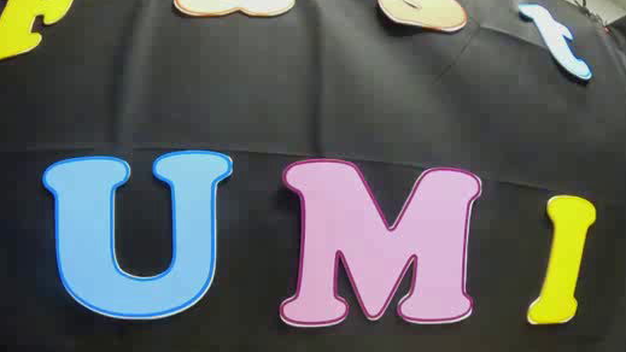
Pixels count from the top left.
At what distance from the camera does the spot at pixel (411, 158) appear? (in inches) Digits only.
Answer:
27.1
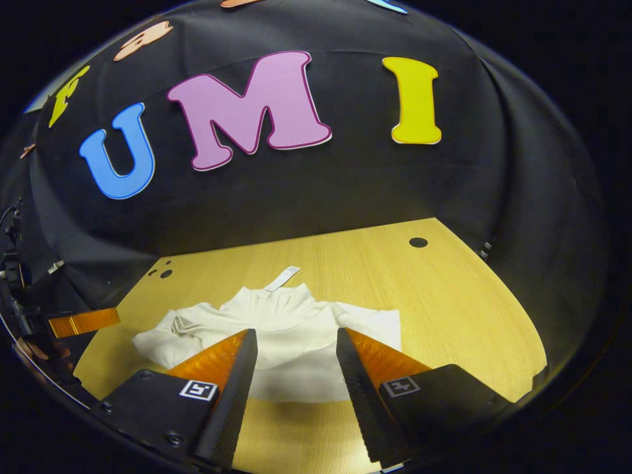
At what distance from the camera does the garment at (291, 355) appear? (in inches) Digits only.
Answer:
12.1
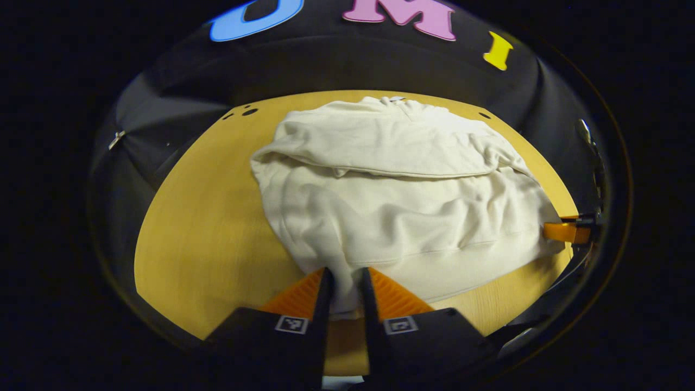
At what distance from the camera does the soft cream sweater at (401, 195) appear? (in inches) Digits only.
Answer:
7.4
